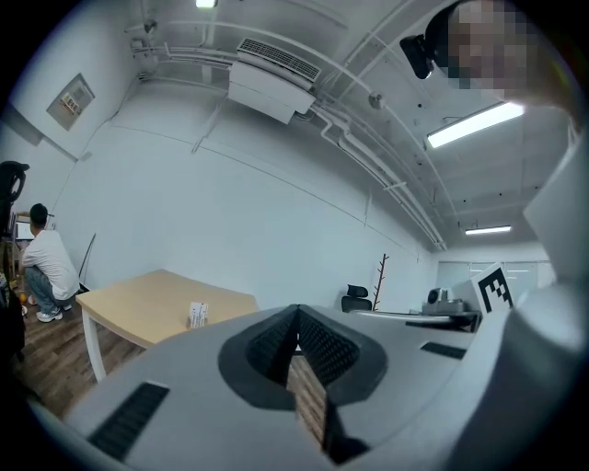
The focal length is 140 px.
the card holder near x=197, y=315 distance from viewpoint - 0.56 m
larger camera distance the point at x=222, y=214 or the point at x=273, y=124 - the point at x=273, y=124
d_depth(the point at x=358, y=166, the point at x=261, y=305) - 0.74 m
range to the point at x=282, y=116 - 1.34 m
depth at the point at x=337, y=187 - 1.89 m
